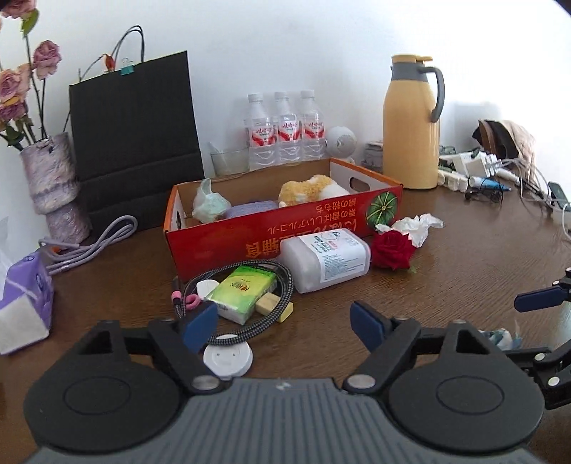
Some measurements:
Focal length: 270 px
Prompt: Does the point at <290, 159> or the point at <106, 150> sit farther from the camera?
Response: point at <290, 159>

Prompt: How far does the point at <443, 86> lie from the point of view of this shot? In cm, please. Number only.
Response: 40

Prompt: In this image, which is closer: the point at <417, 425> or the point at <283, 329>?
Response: point at <417, 425>

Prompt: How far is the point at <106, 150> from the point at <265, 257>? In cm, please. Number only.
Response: 37

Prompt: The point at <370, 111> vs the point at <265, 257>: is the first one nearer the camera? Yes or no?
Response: no

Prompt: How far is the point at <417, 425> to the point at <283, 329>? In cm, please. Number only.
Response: 20

